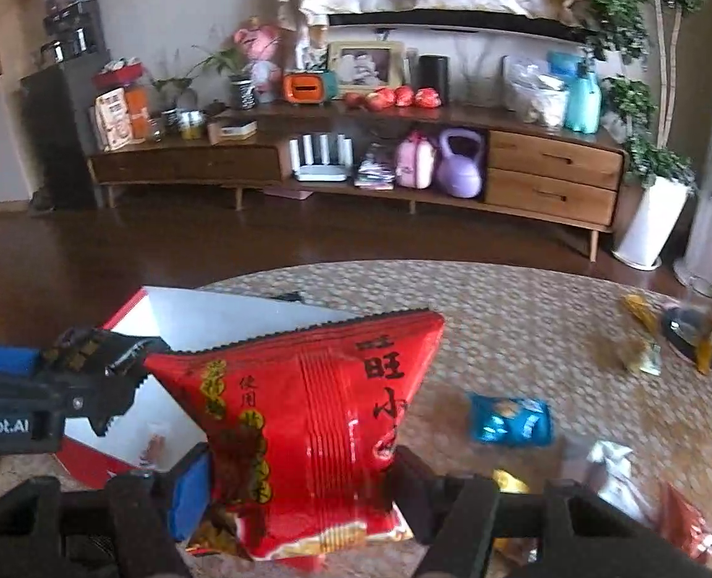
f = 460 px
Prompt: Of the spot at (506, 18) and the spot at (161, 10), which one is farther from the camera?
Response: the spot at (161, 10)

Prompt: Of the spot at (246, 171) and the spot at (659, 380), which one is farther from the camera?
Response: the spot at (246, 171)

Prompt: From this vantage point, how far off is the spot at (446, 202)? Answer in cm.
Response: 174 cm

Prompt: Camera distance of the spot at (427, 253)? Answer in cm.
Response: 171 cm

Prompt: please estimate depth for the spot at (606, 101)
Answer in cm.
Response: 147 cm

